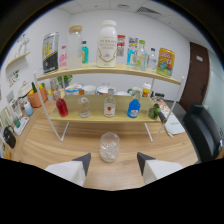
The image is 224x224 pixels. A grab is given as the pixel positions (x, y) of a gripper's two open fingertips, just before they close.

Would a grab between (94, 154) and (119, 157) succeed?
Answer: No

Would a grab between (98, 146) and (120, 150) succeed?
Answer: Yes

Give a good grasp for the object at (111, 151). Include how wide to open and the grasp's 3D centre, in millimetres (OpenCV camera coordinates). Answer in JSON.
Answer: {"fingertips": [[97, 143], [122, 145]], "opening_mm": 84, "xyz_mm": [-7, 106, 278]}

